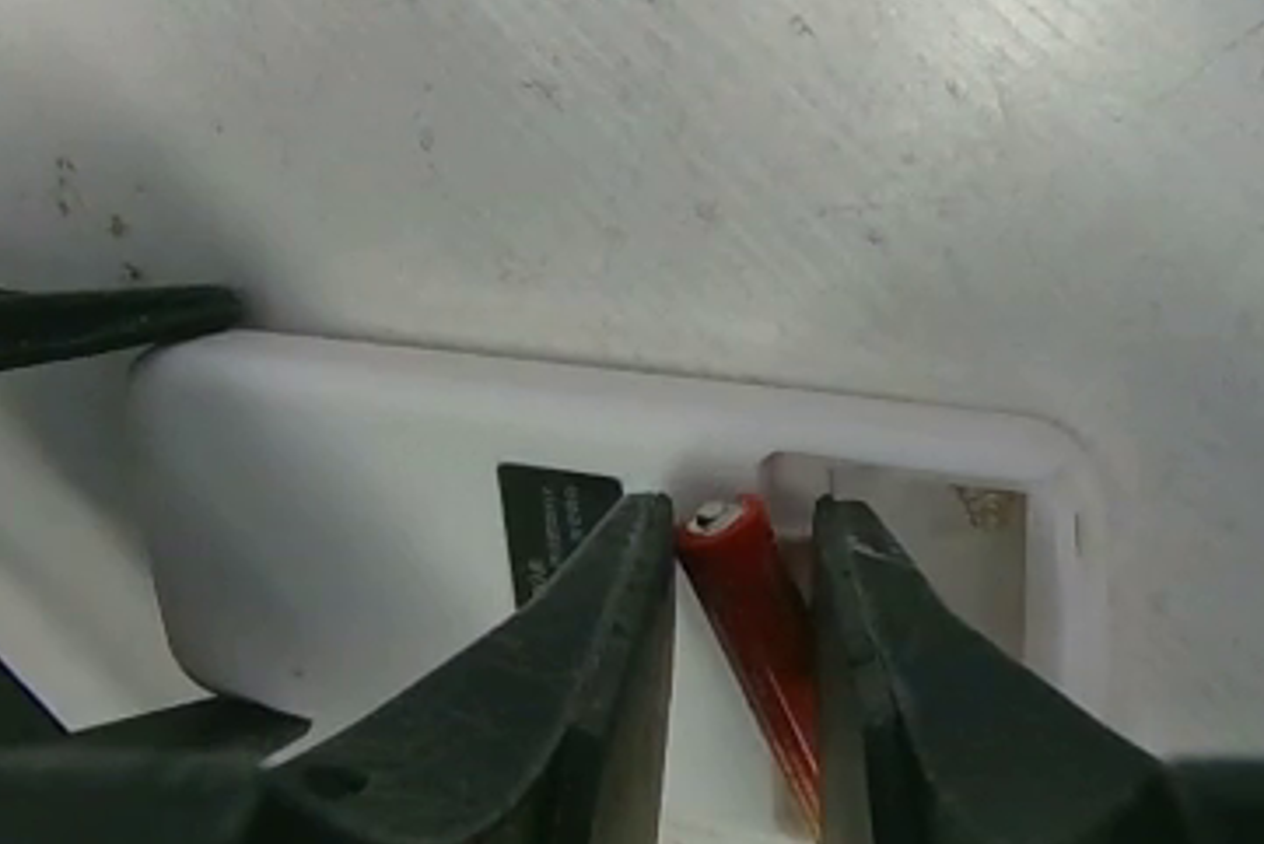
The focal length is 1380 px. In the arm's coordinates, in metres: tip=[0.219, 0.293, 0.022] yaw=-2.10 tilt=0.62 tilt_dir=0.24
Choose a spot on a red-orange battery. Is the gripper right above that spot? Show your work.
Red-orange battery: pixel (726, 551)
Spot straight below the gripper: (735, 529)
Error right in the picture ≈ 0.003 m
Error up in the picture ≈ 0.003 m
Picture right, in the arm's axes = (cos(yaw), sin(yaw)) = (cos(-2.10), sin(-2.10)) = (-0.505, -0.863)
Picture up, in the arm's axes = (-sin(yaw), cos(yaw)) = (0.863, -0.505)
Move = error right · picture right + error up · picture up = 0.003 · (-0.505, -0.863) + 0.003 · (0.863, -0.505) = (0.001, -0.004) m
Goal = tip + move = (0.219, 0.293) + (0.001, -0.004) = (0.220, 0.289) m
Distance to move = √(0.001² + (-0.004)²) = 0.004 m
Lined up (within 0.02 m)? 0.004 < 0.02, so yes
